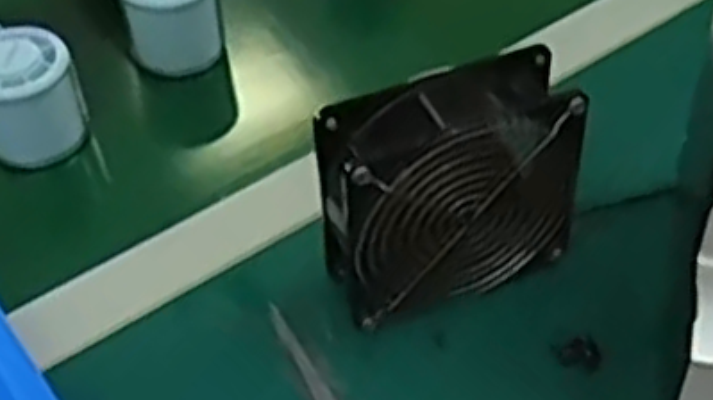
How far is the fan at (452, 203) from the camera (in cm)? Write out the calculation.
Edges: (321, 219), (584, 138)
Real size: about 13.0 cm
Size in pixels = sqrt((584 - 321)^2 + (219 - 138)^2) = 275 px
Focal length: about 1140 px
Depth = focal length * real size / size in pixels = 1140 * 13.0 / 275 = 53.9 cm
